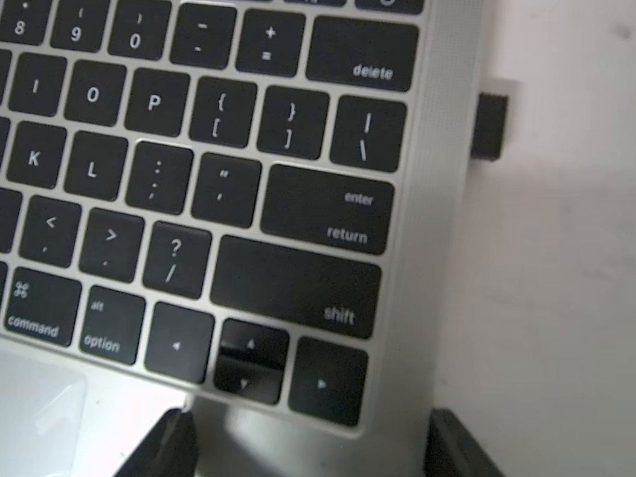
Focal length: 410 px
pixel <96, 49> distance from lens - 10.8 centimeters.
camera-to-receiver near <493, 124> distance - 9.6 centimeters.
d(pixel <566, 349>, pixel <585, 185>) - 3.6 centimeters.
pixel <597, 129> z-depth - 9.7 centimeters.
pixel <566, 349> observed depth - 9.8 centimeters.
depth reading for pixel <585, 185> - 9.7 centimeters.
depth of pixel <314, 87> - 9.9 centimeters.
